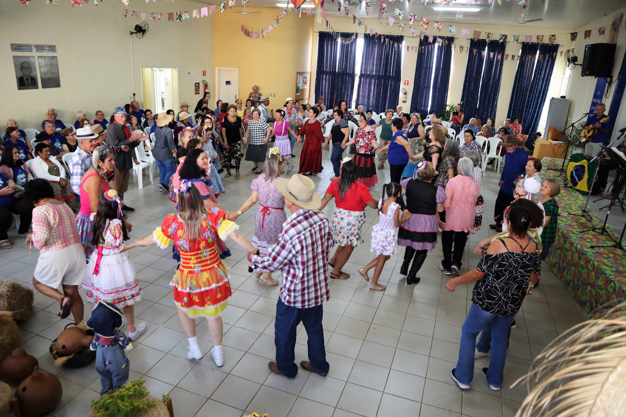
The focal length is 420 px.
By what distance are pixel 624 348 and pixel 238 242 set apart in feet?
8.79

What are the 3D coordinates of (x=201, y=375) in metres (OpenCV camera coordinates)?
(-0.90, 1.35, 3.39)

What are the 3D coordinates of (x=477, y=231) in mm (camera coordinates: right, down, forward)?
(2738, 381, 6977)

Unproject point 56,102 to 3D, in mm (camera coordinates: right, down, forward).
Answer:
(-5340, -2198, 8719)

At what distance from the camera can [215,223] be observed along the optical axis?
307cm

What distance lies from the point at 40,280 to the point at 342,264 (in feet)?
9.93

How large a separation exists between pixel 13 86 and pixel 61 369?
6.68 metres

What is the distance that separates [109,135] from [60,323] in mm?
3611

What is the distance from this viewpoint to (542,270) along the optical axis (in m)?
5.71

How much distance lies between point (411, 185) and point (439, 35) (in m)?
13.0

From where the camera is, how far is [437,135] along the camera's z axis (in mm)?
6078

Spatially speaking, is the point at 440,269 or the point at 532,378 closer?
the point at 532,378

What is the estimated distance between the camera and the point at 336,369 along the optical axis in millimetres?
3547

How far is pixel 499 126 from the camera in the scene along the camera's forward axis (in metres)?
16.0

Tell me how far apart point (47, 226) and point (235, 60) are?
11.9 m

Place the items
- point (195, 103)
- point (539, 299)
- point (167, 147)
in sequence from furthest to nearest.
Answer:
point (195, 103), point (167, 147), point (539, 299)

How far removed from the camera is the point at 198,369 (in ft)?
11.3

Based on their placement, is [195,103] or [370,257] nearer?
[370,257]

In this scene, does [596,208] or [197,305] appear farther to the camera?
[596,208]

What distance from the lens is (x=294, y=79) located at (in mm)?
15297

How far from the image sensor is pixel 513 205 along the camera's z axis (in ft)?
10.6

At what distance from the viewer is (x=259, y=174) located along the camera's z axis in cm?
920

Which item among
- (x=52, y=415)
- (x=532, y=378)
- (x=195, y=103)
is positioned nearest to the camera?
(x=52, y=415)
